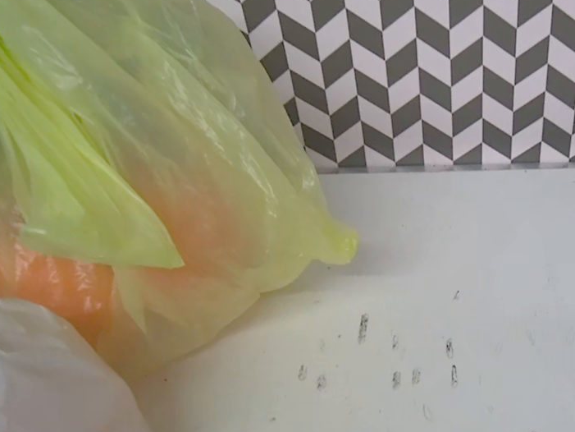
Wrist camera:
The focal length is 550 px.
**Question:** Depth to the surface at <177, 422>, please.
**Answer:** 29.7 cm from the camera.

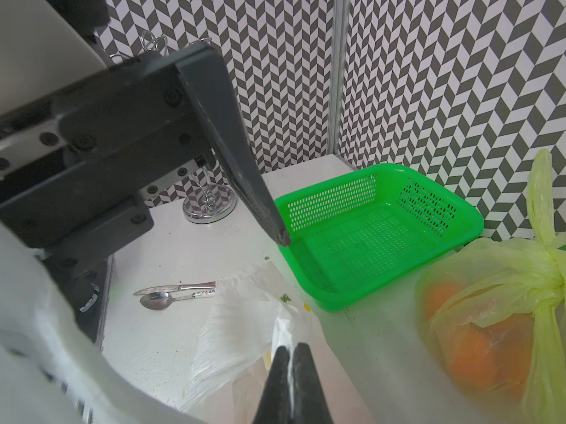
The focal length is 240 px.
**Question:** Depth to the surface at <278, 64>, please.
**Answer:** 67.6 cm from the camera.

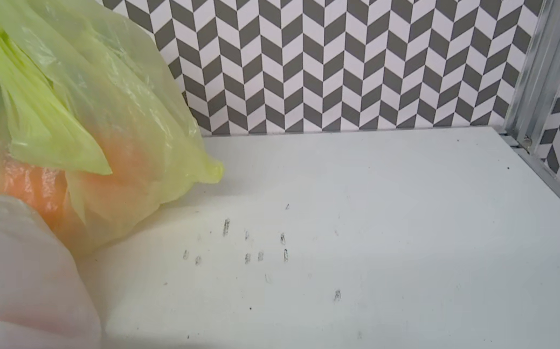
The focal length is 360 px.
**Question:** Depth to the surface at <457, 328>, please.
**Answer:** 24.3 cm from the camera.

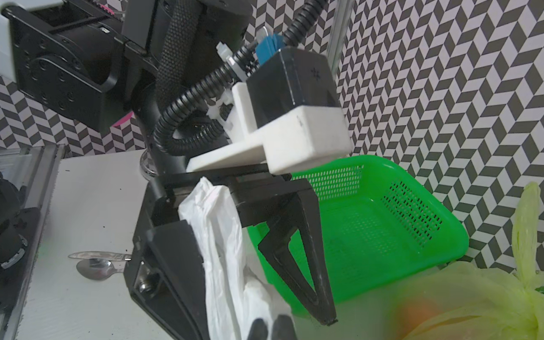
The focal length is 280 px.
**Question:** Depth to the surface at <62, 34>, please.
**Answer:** 18.0 cm from the camera.

